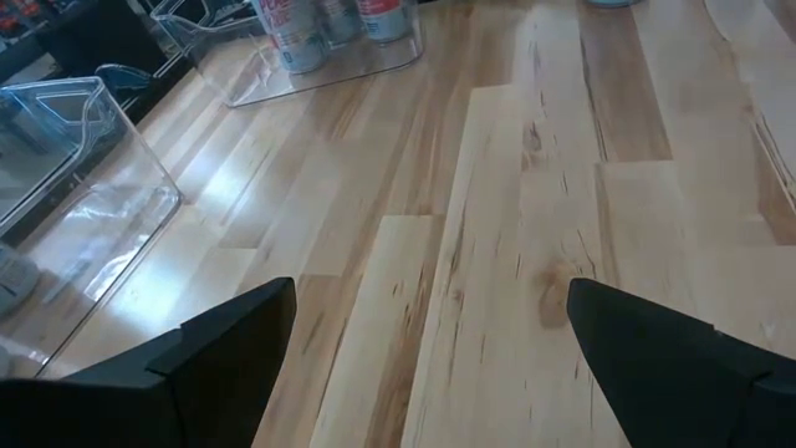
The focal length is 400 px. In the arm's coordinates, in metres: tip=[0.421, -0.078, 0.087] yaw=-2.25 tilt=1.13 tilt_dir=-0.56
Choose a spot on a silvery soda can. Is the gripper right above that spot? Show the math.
Silvery soda can: at (391, 30)
Spot straight below the gripper: (481, 417)
Offset right in the picture ≈ -0.033 m
Offset up in the picture ≈ 0.348 m
Picture right, in the arm's axes = (cos(yaw), sin(yaw)) = (cos(-2.25), sin(-2.25)) = (-0.628, -0.778)
Picture up, in the arm's axes = (-sin(yaw), cos(yaw)) = (0.778, -0.628)
Move = offset right * picture right + offset up * picture up = -0.033 * (-0.628, -0.778) + 0.348 * (0.778, -0.628) = (0.291, -0.193) m
Target = tip + move = (0.421, -0.078) + (0.291, -0.193) = (0.712, -0.271) m
Length of the move = sqrt(0.291^2 + (-0.193)^2) = 0.349 m
Lined up (within 0.02 m)? 0.349 >= 0.02, so no
